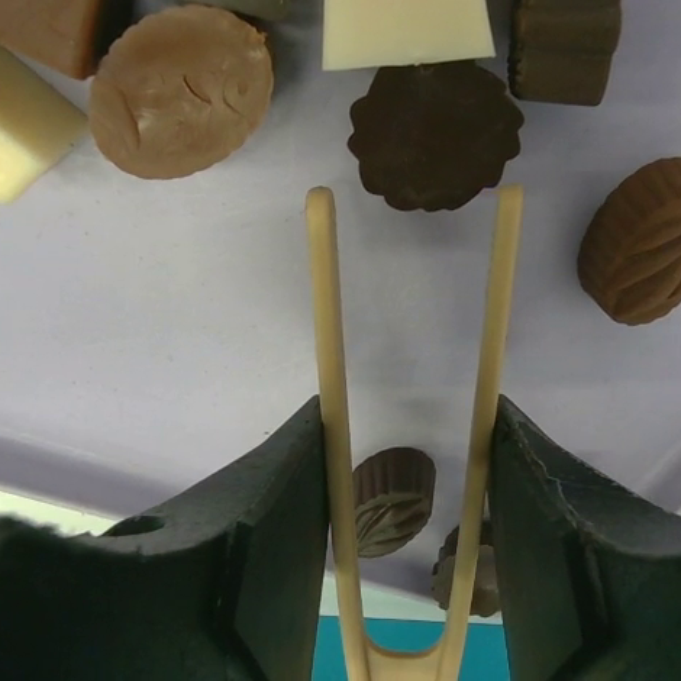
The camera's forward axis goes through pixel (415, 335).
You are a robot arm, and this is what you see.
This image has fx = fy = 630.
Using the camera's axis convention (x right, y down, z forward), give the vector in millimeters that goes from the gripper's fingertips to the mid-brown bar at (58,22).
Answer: (-53, -65, -55)
